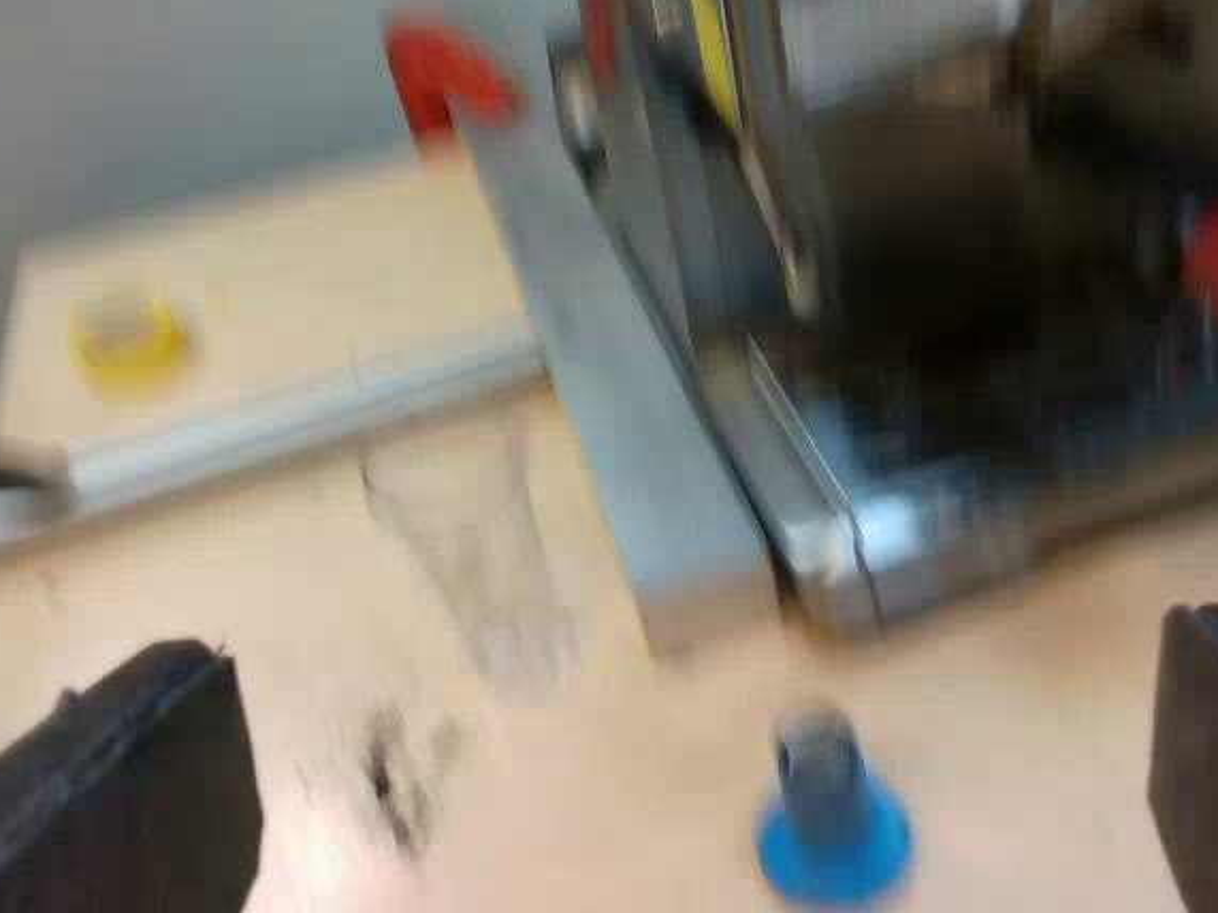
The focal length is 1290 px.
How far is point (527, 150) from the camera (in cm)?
69.7
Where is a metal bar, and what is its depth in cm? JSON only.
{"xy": [423, 380], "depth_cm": 61.3}
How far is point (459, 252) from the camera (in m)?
0.72
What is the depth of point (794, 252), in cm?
51.0
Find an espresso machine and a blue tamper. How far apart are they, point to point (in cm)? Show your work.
Espresso machine: at (950, 165), depth ≈ 51.1 cm
Blue tamper: at (835, 843), depth ≈ 39.2 cm
Gap in the image plane ≈ 23.8 cm
Depth gap = 51.1 - 39.2 = 11.9 cm
Distance = √(gap in the image plane² + depth gap²) = √(23.8² + 11.9²) = 26.6 cm
